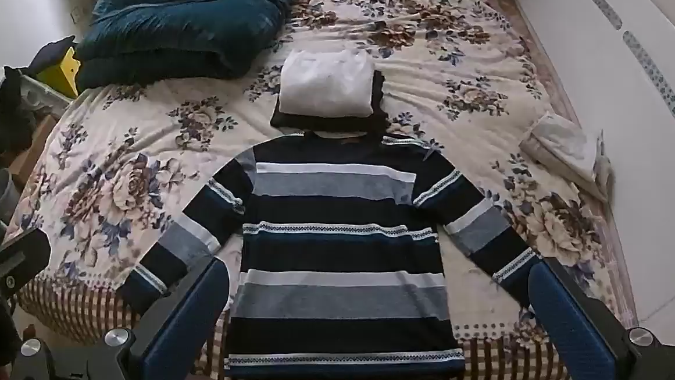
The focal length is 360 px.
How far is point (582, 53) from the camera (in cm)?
110.7
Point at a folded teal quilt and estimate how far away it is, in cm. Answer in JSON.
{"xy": [190, 11], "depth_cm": 96.9}
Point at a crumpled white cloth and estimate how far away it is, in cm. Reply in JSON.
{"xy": [568, 151], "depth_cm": 92.4}
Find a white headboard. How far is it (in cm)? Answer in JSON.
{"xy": [672, 134], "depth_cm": 68.3}
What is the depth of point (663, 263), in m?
0.638
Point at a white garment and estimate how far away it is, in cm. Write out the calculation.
Location: (327, 90)
Opposite edges: (281, 83), (372, 83)
Size in the image = 372 - 281 = 91 px
Real size ≈ 25.5 cm
Depth = focal length · real size / size in the image = 360 · 25.5 / 91 = 100.9 cm
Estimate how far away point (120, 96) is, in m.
1.013
